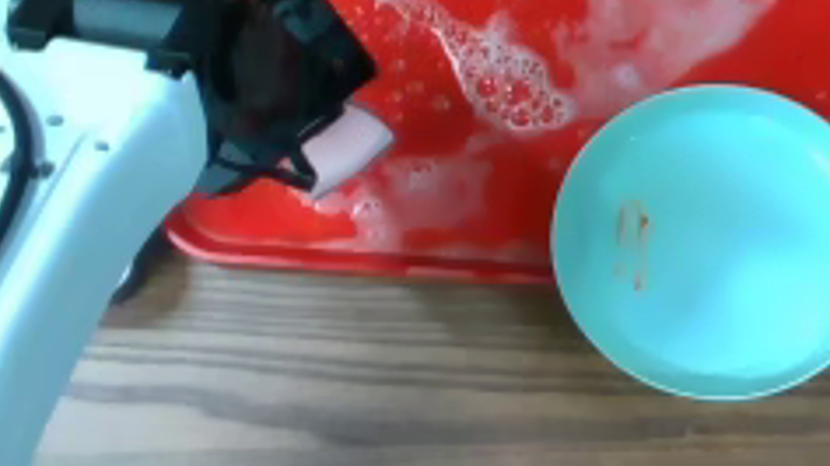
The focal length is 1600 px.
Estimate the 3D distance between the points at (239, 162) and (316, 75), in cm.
5.4
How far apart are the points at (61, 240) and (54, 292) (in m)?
0.017
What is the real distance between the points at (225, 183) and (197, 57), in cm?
19.9
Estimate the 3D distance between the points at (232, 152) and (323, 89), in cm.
5.1
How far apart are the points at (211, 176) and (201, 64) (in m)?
0.195
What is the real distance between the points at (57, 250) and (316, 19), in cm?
27.7
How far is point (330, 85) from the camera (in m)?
0.746
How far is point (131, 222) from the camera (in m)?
0.531
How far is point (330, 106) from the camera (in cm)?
74.5
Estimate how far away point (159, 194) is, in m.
0.547
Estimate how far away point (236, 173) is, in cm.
74.1
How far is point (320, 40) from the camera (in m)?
0.749
